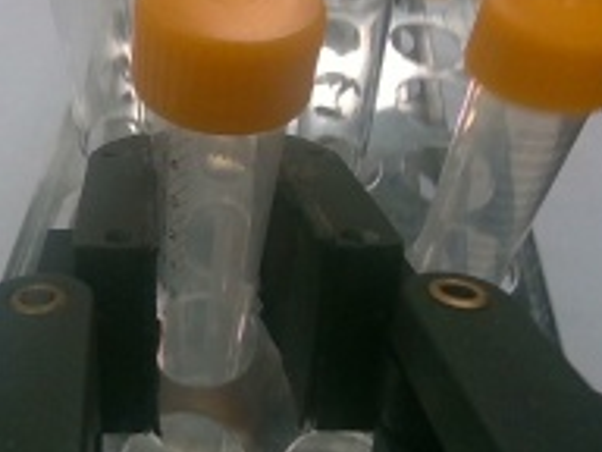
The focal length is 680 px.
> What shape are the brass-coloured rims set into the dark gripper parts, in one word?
Round
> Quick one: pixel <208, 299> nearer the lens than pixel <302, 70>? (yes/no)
No
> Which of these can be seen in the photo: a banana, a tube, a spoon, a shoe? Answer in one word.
Tube
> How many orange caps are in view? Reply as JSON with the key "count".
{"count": 2}
